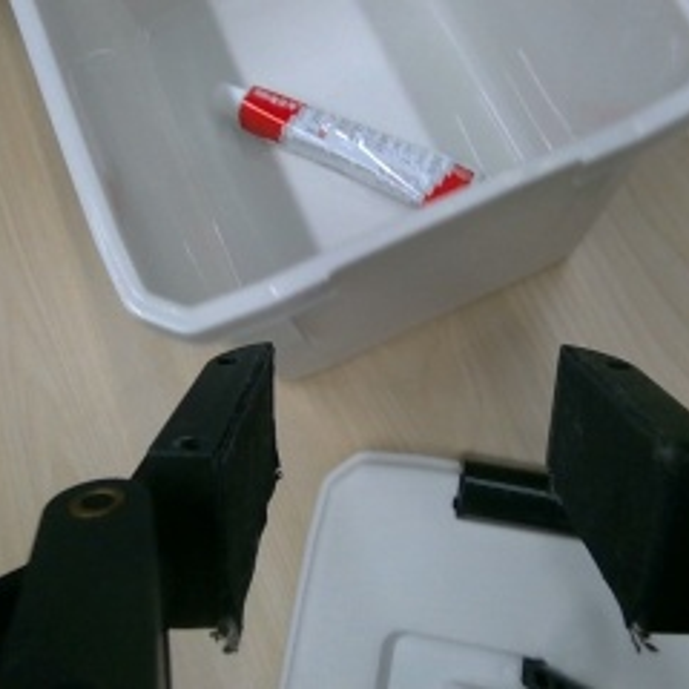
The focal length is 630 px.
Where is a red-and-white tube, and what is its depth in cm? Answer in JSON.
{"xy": [345, 142], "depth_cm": 29.5}
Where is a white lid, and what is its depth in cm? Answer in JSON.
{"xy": [420, 575], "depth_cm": 23.8}
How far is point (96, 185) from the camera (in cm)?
15.3
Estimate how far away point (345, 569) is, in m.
0.24
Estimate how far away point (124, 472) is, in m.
0.28
